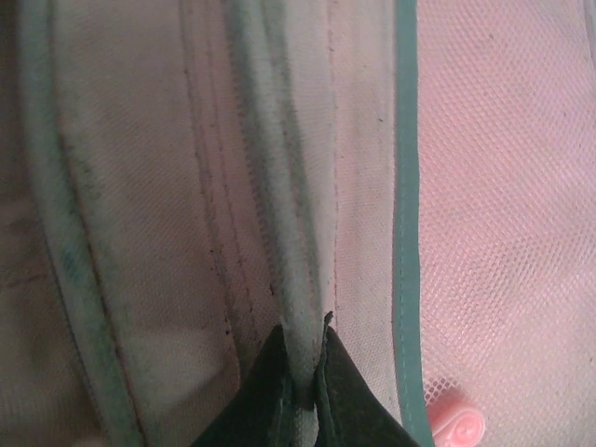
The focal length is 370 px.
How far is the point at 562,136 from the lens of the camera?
219 mm

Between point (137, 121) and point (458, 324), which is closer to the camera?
point (137, 121)

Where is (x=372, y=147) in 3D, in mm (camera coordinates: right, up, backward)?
(43, 42, -202)

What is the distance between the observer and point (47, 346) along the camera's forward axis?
0.527 feet

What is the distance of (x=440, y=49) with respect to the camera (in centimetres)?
21.0

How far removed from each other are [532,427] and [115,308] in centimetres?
25.3

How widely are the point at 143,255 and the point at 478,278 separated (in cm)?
19.0

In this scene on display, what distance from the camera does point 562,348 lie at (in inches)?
8.94

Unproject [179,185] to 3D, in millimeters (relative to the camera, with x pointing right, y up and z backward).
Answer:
(-55, 18, -173)

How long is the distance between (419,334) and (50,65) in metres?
0.232

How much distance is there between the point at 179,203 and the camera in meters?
0.173

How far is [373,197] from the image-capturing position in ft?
0.666

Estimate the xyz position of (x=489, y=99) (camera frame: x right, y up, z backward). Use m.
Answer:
(0.114, 0.073, -0.213)

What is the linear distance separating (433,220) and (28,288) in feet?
0.690

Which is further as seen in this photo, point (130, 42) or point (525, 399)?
point (525, 399)

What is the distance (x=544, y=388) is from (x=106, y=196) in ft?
0.903

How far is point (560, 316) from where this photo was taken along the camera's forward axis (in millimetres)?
226

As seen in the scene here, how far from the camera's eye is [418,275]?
21.5cm

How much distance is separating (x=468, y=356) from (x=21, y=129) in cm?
26.3

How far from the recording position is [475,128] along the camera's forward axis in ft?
0.702
